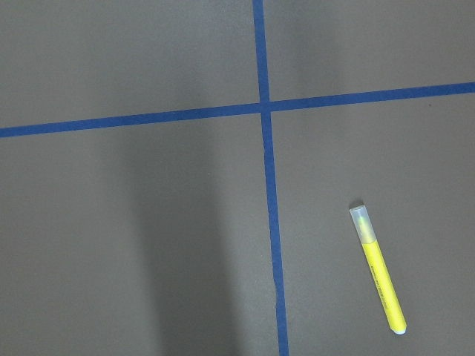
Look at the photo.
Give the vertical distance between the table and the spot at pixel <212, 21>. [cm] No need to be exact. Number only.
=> 0
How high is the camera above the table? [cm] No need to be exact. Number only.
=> 35
